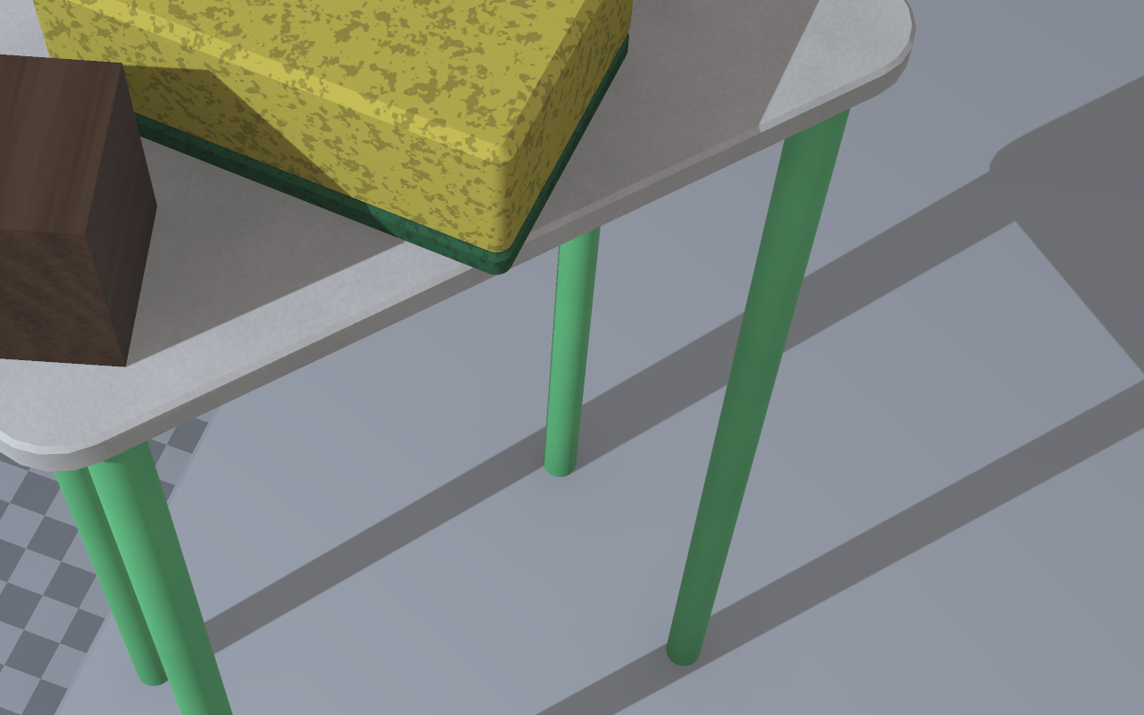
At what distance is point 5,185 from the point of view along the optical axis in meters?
0.287

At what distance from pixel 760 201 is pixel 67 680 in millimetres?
843

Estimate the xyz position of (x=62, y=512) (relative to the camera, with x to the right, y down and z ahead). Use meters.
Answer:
(-0.383, 0.116, 1.441)

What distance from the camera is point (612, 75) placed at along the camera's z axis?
0.348 meters

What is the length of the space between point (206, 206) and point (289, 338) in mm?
31

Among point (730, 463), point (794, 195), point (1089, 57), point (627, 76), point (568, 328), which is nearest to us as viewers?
point (627, 76)

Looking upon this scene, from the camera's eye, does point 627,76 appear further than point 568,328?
No

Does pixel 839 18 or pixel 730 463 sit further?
pixel 730 463

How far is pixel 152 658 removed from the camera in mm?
586

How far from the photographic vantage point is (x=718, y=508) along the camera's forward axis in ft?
1.697

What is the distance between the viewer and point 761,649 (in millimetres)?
620

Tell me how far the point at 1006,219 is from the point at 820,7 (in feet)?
1.203

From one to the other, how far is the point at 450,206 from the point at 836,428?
1.208 ft

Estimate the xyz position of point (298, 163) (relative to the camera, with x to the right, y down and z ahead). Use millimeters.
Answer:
(-46, -33, 324)

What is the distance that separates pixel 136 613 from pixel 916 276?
0.305 metres

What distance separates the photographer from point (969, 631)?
62.7cm

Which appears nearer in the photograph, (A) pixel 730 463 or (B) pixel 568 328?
(A) pixel 730 463

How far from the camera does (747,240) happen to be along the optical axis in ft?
2.298

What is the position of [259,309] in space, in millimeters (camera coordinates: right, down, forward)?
(-53, -8, 323)

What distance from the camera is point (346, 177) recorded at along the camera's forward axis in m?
0.321

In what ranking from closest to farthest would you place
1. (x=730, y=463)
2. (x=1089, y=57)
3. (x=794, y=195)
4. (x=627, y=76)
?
(x=627, y=76)
(x=794, y=195)
(x=730, y=463)
(x=1089, y=57)

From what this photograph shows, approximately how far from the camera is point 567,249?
20.90 inches

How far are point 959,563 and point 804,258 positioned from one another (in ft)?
0.837
